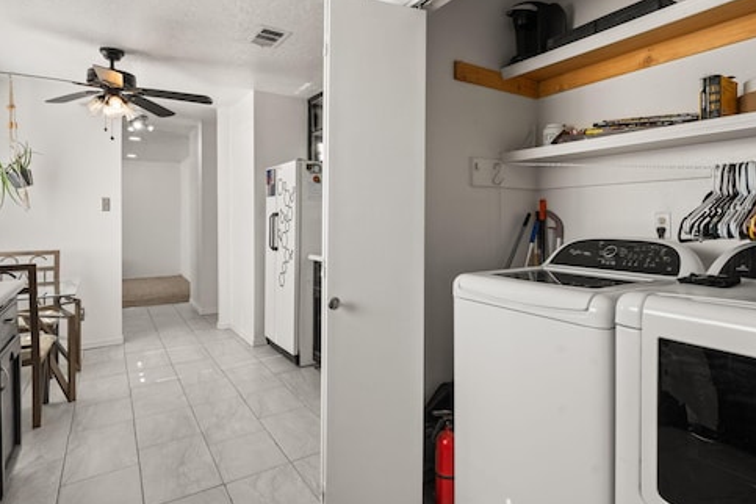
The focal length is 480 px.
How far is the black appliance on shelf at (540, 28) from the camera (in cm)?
234.6
